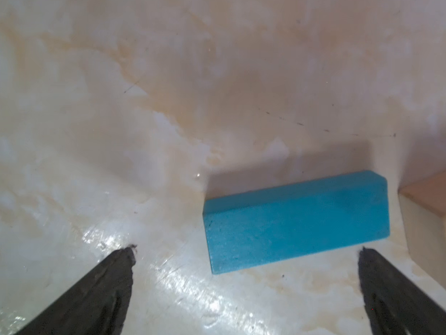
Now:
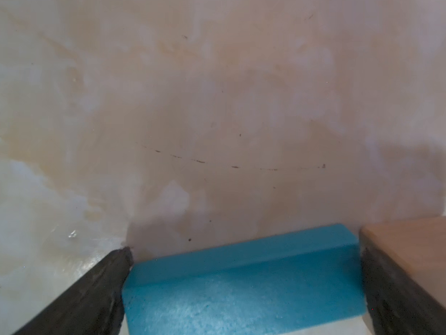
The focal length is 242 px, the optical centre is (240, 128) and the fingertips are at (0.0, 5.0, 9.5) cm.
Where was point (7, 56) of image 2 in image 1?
[157, 26]
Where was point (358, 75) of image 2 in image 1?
[429, 63]
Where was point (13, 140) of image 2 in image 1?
[156, 95]
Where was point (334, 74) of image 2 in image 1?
[411, 61]
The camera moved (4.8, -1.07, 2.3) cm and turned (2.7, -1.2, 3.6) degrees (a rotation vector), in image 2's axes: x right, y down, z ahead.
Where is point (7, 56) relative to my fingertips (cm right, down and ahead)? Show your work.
In image 1: (157, 26)
Lens distortion: small
Without the rotation = (157, 26) rotated by (-2.7, 1.2, -3.6) degrees = (158, 45)
Shift in x = 158 - 7 = 151 px
Pixels from centre = 158 - 240 = -82 px
Depth = (focal length * move right - pixels from centre * move ahead) / shift = (242 * 4.8 - (-82) * 2.3) / 151 = (1161.6 - (-188.6)) / 151 = 1350.2 / 151 = 8.9 cm
Right of the camera ≈ -8.7 cm
Down from the camera ≈ -2.5 cm
Offset = (right, down, depth) - fingertips = (-8.7, -2.5, 8.9) - (0.0, 5.0, 9.5) = (-8.7, -7.5, -0.6) cm
Between the fingers? no
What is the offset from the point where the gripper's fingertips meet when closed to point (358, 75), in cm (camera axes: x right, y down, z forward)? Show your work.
In image 1: (429, 63)
Lens distortion: small
Without the rotation = (429, 63) rotated by (-2.7, 1.2, -3.6) degrees = (431, 62)
Shift in x = 431 - 358 = 73 px
Pixels from centre = 431 - 240 = 191 px
Depth = (focal length * move right - pixels from centre * move ahead) / shift = (242 * 4.8 - 191 * 2.3) / 73 = (1161.6 - 439.3) / 73 = 722.3 / 73 = 9.9 cm
Right of the camera ≈ 4.8 cm
Down from the camera ≈ -2.0 cm
Offset = (right, down, depth) - fingertips = (4.8, -2.0, 9.9) - (0.0, 5.0, 9.5) = (4.8, -7.0, 0.4) cm
Between the fingers? no
